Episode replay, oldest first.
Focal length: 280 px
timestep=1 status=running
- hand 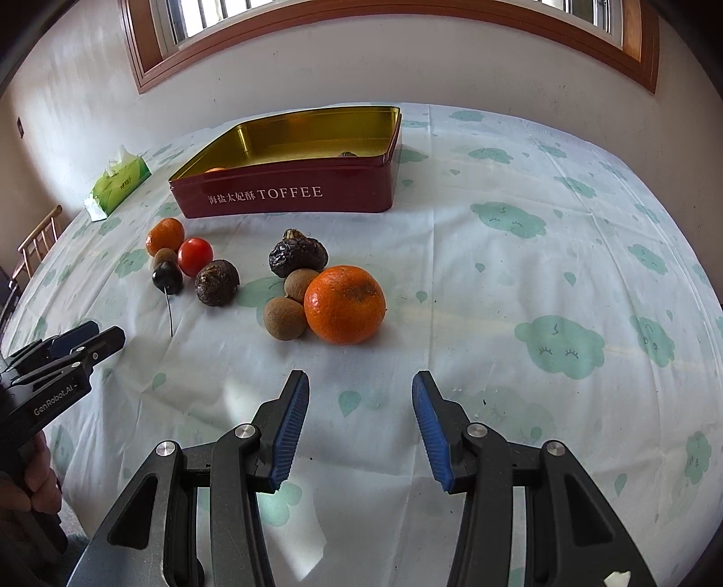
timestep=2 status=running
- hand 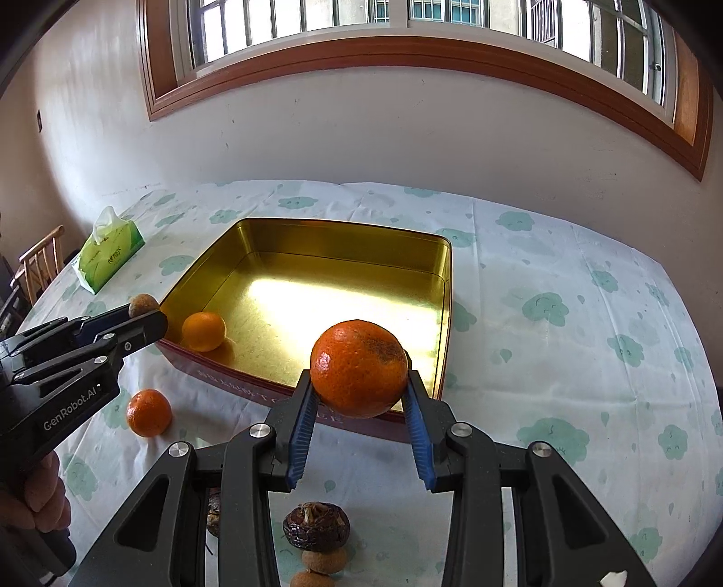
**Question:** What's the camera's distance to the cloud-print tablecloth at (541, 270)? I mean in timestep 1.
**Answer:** 17.3 cm

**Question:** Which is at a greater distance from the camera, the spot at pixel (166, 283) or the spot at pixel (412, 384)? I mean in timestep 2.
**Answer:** the spot at pixel (166, 283)

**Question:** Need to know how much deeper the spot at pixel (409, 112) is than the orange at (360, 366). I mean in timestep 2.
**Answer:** 33.7 cm

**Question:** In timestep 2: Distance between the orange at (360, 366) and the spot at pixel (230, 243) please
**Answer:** 25.5 cm

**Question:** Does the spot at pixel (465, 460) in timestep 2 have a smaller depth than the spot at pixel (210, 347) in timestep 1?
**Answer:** yes

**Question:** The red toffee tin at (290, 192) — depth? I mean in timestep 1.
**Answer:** 21.8 cm

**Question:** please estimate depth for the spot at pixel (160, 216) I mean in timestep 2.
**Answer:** 45.5 cm

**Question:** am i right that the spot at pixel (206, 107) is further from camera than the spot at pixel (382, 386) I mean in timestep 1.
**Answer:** yes

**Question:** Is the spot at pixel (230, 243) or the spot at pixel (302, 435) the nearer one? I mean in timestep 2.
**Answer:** the spot at pixel (302, 435)

